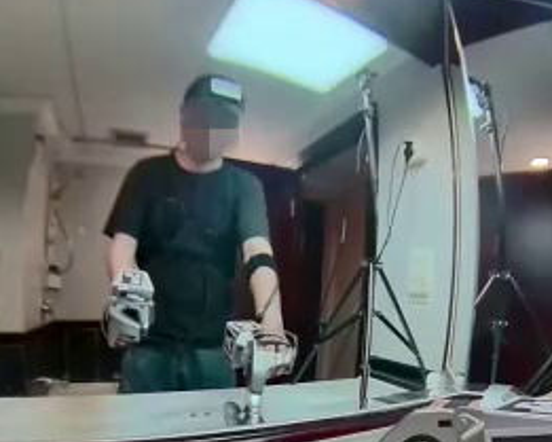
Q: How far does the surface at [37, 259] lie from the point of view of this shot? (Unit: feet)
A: About 5.4ft from the camera.
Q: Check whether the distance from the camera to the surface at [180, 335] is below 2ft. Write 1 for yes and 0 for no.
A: 0
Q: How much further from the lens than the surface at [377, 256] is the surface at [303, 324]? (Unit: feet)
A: Something like 4.4ft.
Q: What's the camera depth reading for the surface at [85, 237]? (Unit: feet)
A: Close to 6.8ft.
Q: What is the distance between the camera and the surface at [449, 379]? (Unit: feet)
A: I'd estimate 2.1ft.
